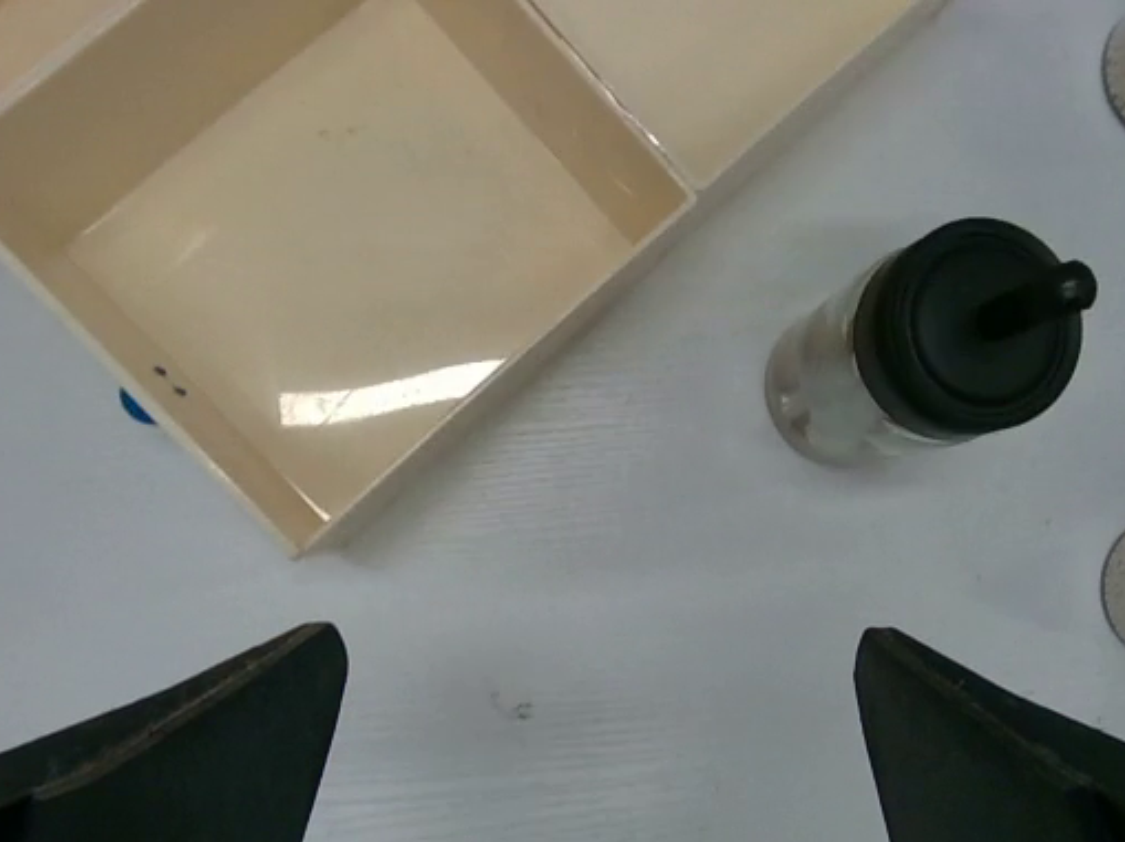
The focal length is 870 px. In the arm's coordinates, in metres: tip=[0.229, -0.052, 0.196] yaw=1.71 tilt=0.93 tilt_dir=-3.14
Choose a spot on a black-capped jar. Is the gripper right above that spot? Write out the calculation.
Black-capped jar: pixel (929, 352)
Spot straight below the gripper: (532, 606)
Error right in the picture ≈ 0.102 m
Error up in the picture ≈ 0.074 m
Picture right, in the arm's axes = (cos(yaw), sin(yaw)) = (cos(1.71), sin(1.71)) = (-0.139, 0.990)
Picture up, in the arm's axes = (-sin(yaw), cos(yaw)) = (-0.990, -0.139)
Move = error right · picture right + error up · picture up = 0.102 · (-0.139, 0.990) + 0.074 · (-0.990, -0.139) = (-0.087, 0.091) m
Target = tip + move = (0.229, -0.052) + (-0.087, 0.091) = (0.142, 0.039) m
Distance to move = √((-0.087)² + 0.091²) = 0.126 m
Lined up (within 0.02 m)? 0.126 ≥ 0.02, so no
